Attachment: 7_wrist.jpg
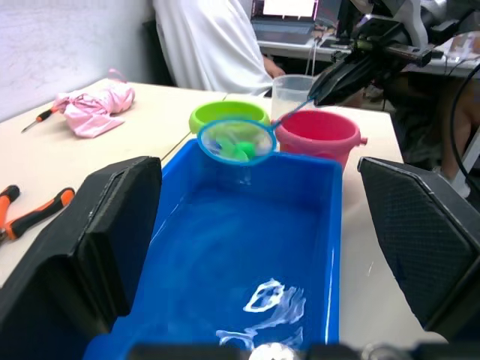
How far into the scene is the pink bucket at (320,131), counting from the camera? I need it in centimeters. Roughly 40.2 centimetres
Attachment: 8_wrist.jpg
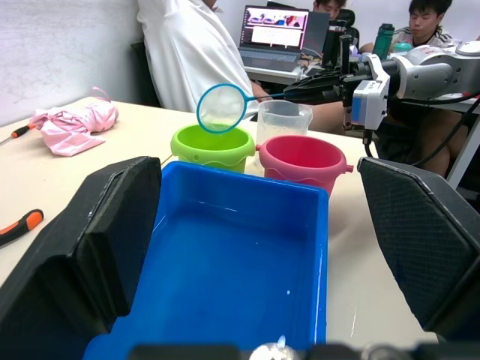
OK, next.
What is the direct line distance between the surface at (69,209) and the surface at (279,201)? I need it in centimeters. Roughly 29.0 centimetres
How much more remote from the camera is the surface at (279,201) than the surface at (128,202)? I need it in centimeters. Roughly 27.2 centimetres
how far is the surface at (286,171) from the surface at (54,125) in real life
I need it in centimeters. Roughly 44.2 centimetres
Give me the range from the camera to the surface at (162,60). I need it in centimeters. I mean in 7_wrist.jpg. Roughly 107.3 centimetres
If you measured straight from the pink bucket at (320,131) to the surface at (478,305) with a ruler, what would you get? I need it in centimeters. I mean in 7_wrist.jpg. Roughly 36.7 centimetres
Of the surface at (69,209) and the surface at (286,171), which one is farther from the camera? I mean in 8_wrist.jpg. The surface at (286,171)
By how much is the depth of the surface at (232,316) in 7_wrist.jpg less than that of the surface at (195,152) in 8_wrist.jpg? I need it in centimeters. 11.8 centimetres
